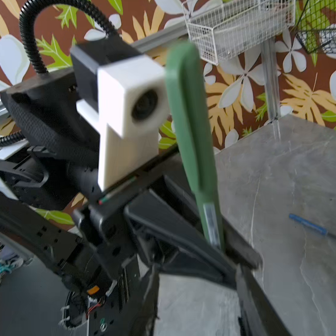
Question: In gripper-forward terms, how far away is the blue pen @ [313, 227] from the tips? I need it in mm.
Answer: Still 275 mm.

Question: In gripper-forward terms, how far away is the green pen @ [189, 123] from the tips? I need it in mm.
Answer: Still 10 mm.

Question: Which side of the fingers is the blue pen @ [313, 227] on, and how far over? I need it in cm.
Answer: Estimate: 25.4 cm to the right.

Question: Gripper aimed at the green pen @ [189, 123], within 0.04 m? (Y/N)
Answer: N

